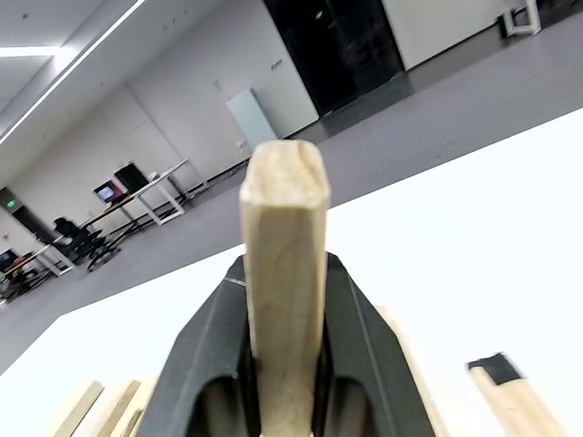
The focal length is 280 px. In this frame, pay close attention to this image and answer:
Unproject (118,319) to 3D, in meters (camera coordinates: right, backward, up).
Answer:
(-0.332, -0.536, -0.164)

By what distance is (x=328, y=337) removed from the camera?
0.061 meters

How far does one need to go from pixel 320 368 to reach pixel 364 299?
0.020 m

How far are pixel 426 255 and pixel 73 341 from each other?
2.213 ft

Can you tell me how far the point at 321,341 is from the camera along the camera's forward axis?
0.202 ft

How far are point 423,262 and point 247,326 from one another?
242mm

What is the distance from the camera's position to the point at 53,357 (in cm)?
54.9

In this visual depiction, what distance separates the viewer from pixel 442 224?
11.53 inches

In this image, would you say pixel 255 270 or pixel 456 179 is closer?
pixel 255 270

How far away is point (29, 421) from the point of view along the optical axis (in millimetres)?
384

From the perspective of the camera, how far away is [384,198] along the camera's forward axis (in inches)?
15.56

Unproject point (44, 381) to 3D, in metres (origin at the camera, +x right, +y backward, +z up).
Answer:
(-0.432, -0.478, -0.257)

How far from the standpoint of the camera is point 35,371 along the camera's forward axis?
53.7 centimetres

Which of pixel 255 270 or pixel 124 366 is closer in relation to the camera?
pixel 255 270

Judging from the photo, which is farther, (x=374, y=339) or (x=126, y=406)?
(x=126, y=406)

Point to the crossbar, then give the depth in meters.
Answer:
(283,274), 0.053 meters

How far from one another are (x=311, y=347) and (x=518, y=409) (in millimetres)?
152

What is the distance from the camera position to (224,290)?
0.230ft
